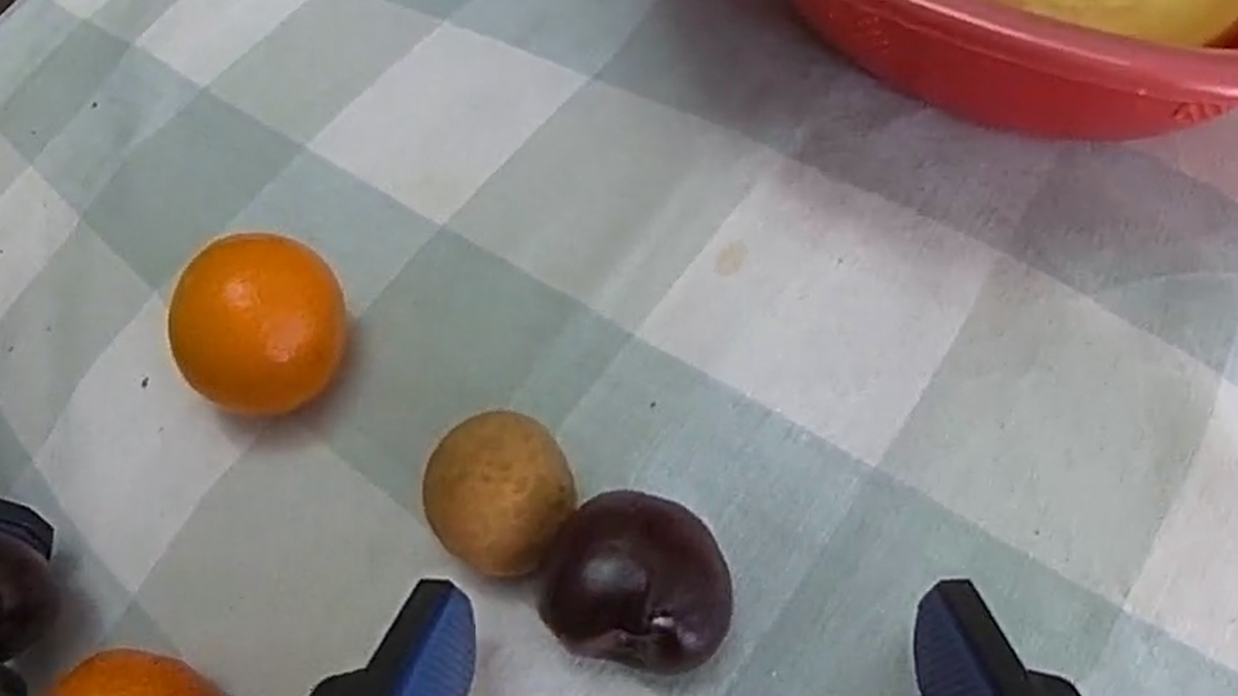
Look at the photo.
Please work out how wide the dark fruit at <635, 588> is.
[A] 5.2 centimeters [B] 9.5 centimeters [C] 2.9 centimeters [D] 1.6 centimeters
C

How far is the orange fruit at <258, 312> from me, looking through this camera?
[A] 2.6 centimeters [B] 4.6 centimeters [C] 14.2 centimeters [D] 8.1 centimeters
C

